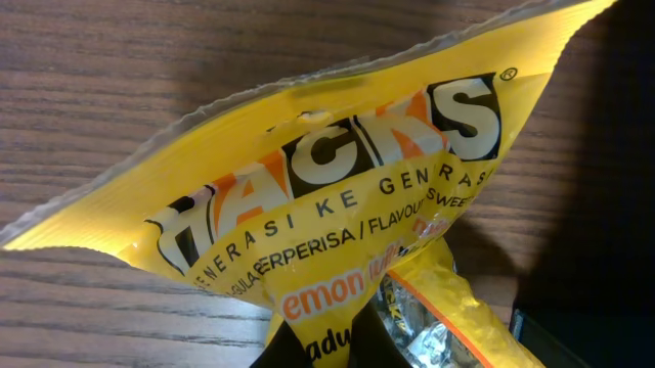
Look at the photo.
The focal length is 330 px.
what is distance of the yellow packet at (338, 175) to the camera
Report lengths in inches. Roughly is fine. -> Roughly 3 inches from the viewpoint.
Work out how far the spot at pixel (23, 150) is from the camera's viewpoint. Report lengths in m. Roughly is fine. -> I'd estimate 0.12 metres.
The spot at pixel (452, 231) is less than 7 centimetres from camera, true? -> no
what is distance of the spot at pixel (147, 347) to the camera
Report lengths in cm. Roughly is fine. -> Around 13 centimetres.
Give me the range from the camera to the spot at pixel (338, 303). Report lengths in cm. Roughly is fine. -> 7 centimetres, roughly.
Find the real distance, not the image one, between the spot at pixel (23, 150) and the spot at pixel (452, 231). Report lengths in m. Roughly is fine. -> About 0.16 metres.
